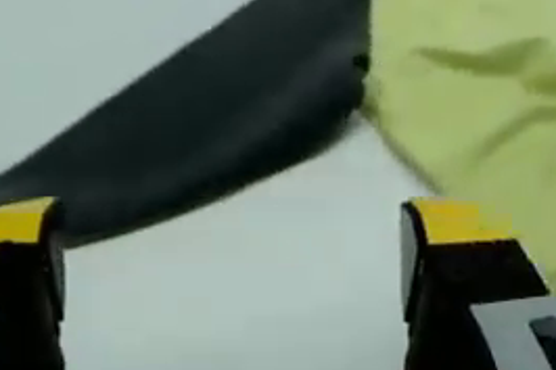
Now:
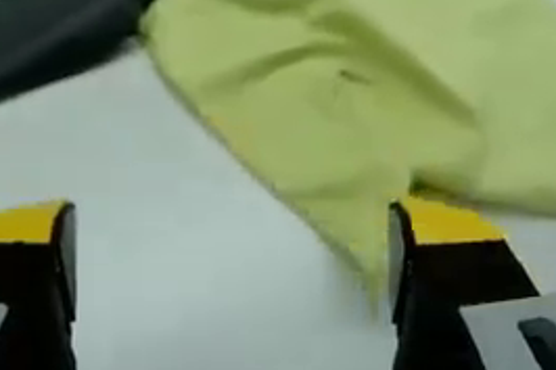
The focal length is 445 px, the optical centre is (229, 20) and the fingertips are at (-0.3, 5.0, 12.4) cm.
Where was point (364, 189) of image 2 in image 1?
out of view
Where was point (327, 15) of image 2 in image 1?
[544, 75]
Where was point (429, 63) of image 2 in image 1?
out of view
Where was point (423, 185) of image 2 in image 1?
out of view
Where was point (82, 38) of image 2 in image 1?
[304, 119]
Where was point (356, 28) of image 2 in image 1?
out of view
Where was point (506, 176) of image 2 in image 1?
out of view
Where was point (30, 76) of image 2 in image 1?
[246, 169]
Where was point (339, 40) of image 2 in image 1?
out of view
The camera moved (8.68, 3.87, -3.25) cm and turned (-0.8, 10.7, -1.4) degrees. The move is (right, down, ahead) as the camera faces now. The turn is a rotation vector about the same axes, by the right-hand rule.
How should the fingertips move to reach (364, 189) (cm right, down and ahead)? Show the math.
Same point in image 1: out of view, so can't triangulate
Depth ≈ 19.7 cm
Right of the camera ≈ 6.5 cm
Down from the camera ≈ 8.1 cm
From the fingertips = (right, down, depth) − fingertips = (6.5, 8.1, 19.7) − (-0.3, 5.0, 12.4) = (6.8, 3.1, 7.3) cm
Would closing now pinch that exact spot? no
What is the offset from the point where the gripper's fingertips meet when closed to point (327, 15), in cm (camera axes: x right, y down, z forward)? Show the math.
Same point in image 1: (544, 75)
Lens distortion: too large to triangulate
Depth ≈ 29.5 cm
Right of the camera = (x − centre x) × depth / focal length = (327 − 229) × 29.5 / 445 = 6.5 cm
Down from the camera = (y − centre y) × depth / focal length = (15 − 20) × 29.5 / 445 = -0.3 cm
From the fingertips = (right, down, depth) − fingertips = (6.5, -0.3, 29.5) − (-0.3, 5.0, 12.4) = (6.8, -5.3, 17.1) cm
Would closing now pinch that exact spot? no
